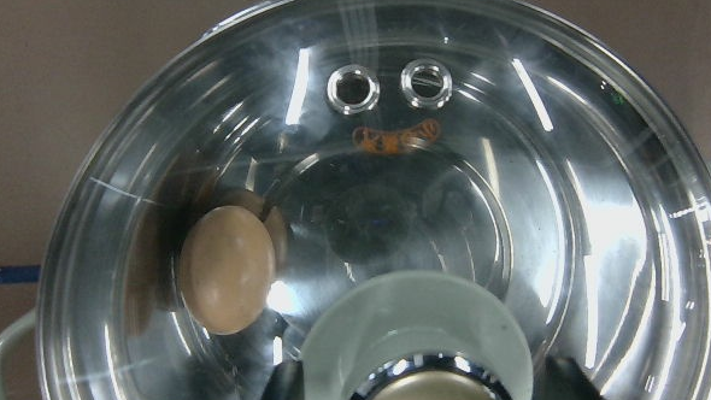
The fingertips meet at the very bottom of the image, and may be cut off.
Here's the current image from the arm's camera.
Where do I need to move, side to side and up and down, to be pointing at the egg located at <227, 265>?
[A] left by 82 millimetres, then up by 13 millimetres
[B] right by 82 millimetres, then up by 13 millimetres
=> A
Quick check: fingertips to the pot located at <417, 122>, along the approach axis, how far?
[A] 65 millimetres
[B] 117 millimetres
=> B
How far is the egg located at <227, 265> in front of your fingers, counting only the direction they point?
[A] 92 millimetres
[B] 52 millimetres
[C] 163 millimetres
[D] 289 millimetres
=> A
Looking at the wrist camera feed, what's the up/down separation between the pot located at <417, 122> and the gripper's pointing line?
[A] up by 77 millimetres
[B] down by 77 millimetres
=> A
